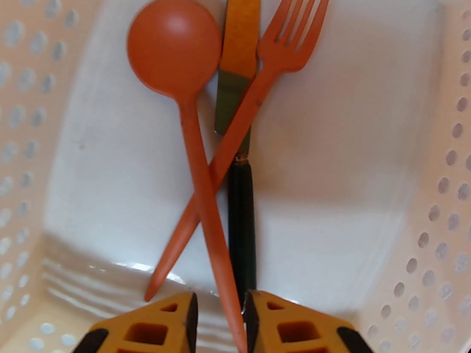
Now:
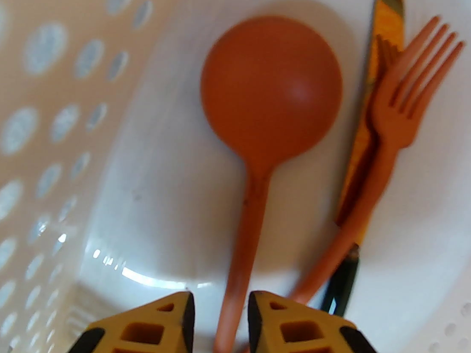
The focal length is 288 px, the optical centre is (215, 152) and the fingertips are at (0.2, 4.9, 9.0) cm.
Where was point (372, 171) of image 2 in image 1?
[249, 91]
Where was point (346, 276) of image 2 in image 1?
[241, 184]
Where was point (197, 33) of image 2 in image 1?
[112, 26]
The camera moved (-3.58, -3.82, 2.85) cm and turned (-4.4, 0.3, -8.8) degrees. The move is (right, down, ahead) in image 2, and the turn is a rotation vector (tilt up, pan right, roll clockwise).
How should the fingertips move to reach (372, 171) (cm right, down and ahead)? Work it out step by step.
In image 1: (249, 91)
Lens distortion: too large to triangulate
Depth by eye ~ 8.7 cm
Right of the camera ~ 5.4 cm
Down from the camera ~ 0.7 cm
Offset = (right, down, depth) - fingertips = (5.4, 0.7, 8.7) - (0.2, 4.9, 9.0) = (5.2, -4.2, -0.3) cm
Between the fingers? no
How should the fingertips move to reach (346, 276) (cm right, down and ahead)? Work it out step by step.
In image 1: (241, 184)
Lens distortion: too large to triangulate
Depth by eye ~ 9.3 cm
Right of the camera ~ 5.0 cm
Down from the camera ~ 4.8 cm
Offset = (right, down, depth) - fingertips = (5.0, 4.8, 9.3) - (0.2, 4.9, 9.0) = (4.8, -0.1, 0.3) cm
Between the fingers? maybe
